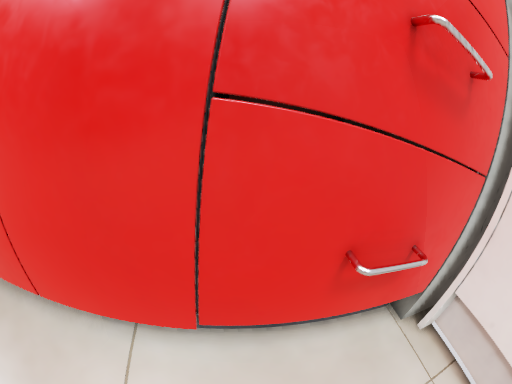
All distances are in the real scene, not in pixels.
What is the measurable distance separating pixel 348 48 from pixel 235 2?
0.325 ft

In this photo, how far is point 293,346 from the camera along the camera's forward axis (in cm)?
36.4

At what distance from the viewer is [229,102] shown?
0.154m

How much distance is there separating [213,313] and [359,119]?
0.947 feet

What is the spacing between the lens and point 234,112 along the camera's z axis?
158mm

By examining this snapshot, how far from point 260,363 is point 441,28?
1.921 ft

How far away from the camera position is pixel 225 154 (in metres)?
0.172

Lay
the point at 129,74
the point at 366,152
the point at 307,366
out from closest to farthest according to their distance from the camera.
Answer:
the point at 129,74
the point at 366,152
the point at 307,366

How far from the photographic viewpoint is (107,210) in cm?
17.4

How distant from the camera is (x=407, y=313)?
41.7 centimetres

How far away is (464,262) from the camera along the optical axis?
387 mm

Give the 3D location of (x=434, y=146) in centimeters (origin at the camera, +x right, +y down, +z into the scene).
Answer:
(22.0, -5.6, 20.1)

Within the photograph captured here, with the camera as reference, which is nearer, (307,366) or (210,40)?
(210,40)

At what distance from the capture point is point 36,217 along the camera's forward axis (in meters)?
0.160

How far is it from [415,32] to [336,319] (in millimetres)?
558

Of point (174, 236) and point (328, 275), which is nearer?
point (174, 236)

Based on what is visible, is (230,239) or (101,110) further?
(230,239)

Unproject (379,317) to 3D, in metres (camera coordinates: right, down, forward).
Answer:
(0.323, 0.328, 0.440)

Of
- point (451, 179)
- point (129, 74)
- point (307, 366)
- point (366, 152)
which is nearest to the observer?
point (129, 74)

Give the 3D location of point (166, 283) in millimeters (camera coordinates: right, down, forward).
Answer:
(-104, 107, 224)

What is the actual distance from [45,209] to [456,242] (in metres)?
0.693

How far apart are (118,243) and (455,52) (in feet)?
1.498

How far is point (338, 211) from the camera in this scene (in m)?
0.215
